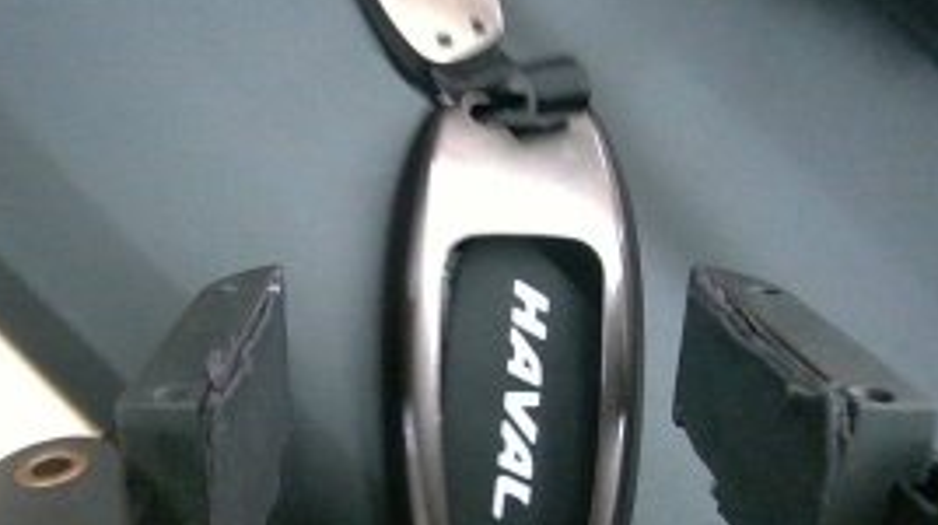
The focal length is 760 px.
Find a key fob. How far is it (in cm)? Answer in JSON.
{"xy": [519, 306], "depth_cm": 10.5}
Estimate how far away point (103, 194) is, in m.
0.133
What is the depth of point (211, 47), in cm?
13.8
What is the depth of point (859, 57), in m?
0.146
